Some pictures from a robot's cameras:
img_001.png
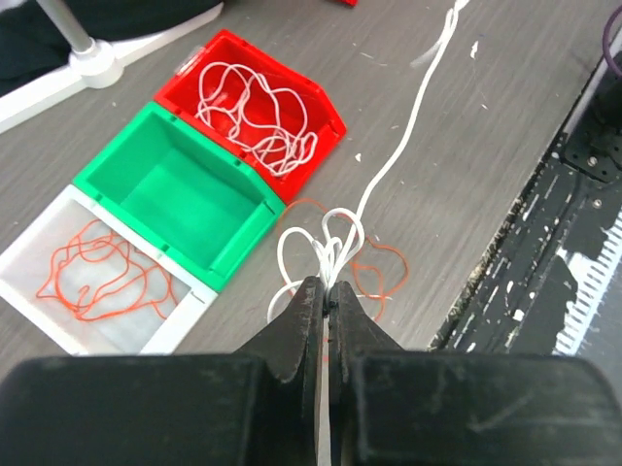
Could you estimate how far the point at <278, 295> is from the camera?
Estimated at 472 millimetres.
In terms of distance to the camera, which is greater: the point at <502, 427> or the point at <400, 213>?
Farther: the point at <400, 213>
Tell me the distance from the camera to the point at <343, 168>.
The camera is 521 millimetres from the point at <343, 168>.
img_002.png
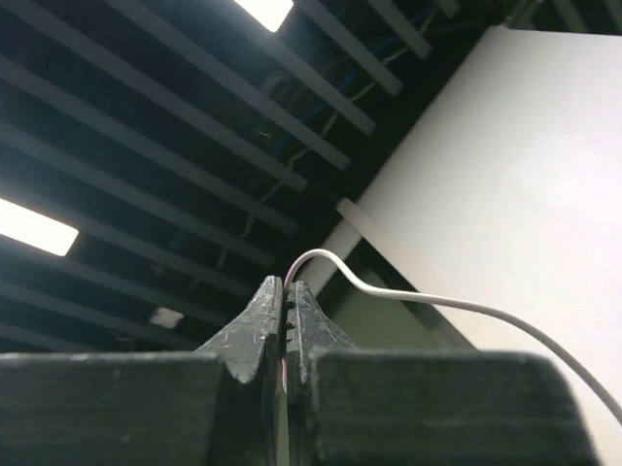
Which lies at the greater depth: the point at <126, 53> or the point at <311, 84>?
The point at <311, 84> is further.
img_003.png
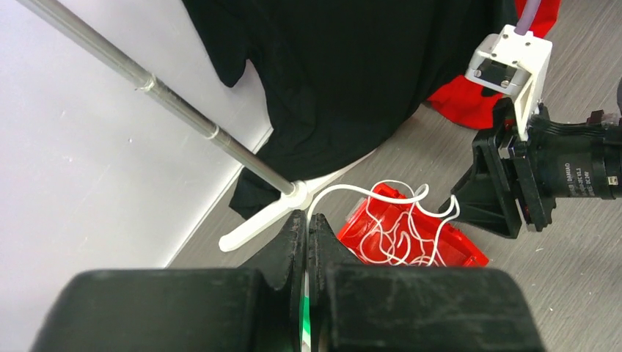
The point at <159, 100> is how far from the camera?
Close to 347 millimetres.
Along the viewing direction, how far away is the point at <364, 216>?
About 497 millimetres.
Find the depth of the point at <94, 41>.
That's 282 millimetres.
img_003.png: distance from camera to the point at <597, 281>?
Around 402 millimetres.
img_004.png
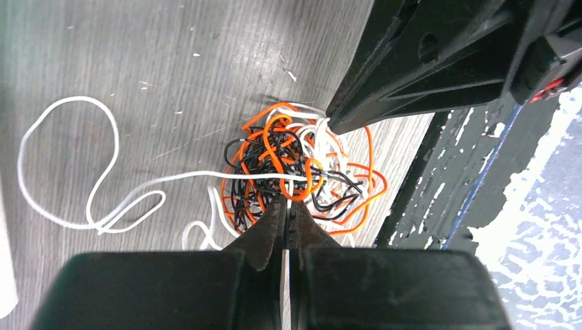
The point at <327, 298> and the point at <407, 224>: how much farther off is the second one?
The gap is 225 millimetres.
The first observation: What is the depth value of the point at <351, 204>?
I'd say 507 millimetres.
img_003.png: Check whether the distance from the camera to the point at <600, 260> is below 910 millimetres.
yep
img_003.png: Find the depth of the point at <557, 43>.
About 523 millimetres from the camera.
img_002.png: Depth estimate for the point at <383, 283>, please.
That's 1308 millimetres.
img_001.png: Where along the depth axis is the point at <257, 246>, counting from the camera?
The point at <257, 246> sits about 494 millimetres away.
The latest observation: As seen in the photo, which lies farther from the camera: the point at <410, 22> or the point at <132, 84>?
The point at <132, 84> is the more distant one.
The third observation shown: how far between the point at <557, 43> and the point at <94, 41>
Roughly 659 millimetres.
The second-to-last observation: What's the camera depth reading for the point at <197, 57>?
Approximately 540 millimetres.
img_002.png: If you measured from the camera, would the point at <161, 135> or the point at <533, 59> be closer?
The nearer one is the point at <533, 59>.
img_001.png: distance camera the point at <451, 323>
It's roughly 472 millimetres from the lens.
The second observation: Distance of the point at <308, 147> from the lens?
Maybe 1688 millimetres.
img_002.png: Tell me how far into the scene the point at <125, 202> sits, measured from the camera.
It's about 1528 millimetres away.
